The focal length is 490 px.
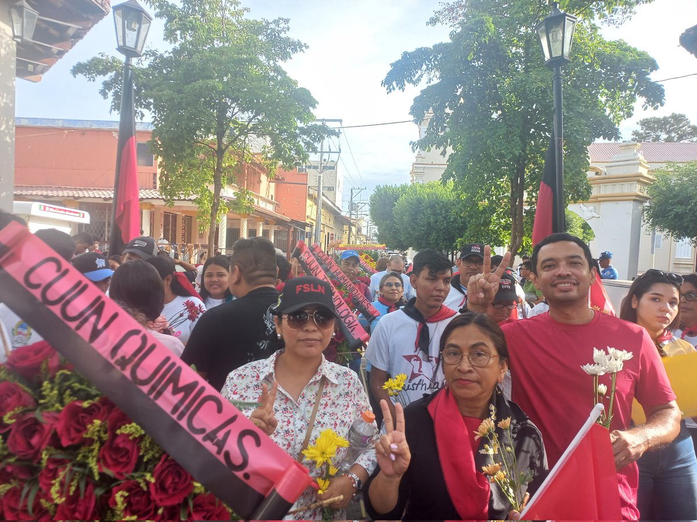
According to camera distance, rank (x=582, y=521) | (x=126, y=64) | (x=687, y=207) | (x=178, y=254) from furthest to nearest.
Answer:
(x=687, y=207) → (x=178, y=254) → (x=126, y=64) → (x=582, y=521)

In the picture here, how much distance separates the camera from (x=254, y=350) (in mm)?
2824

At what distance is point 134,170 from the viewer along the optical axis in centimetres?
560

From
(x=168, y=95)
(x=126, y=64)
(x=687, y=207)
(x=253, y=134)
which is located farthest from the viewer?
(x=687, y=207)

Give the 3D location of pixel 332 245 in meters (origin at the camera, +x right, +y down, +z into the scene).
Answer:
(-0.89, -0.89, 27.27)

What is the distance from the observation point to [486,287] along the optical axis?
108 inches

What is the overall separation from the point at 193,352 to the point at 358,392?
3.42 feet

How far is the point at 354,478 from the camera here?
1900 mm

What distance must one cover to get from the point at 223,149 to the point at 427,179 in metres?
56.3

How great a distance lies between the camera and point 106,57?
29.8ft

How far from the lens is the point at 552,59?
583 centimetres

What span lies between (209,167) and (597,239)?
22.8 m

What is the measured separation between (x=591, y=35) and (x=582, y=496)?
1029 cm

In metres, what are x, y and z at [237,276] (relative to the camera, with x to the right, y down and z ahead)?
(-0.70, 0.10, 3.12)

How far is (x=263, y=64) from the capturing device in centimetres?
880

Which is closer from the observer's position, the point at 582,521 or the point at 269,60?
the point at 582,521

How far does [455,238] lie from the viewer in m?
34.6

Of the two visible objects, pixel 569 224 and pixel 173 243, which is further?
pixel 173 243

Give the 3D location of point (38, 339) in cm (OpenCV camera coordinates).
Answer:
(-131, 33, 208)

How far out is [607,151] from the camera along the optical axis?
38.4m

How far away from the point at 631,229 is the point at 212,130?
2373cm

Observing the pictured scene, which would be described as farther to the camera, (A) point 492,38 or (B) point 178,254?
(B) point 178,254

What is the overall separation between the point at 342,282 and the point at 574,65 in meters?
6.79
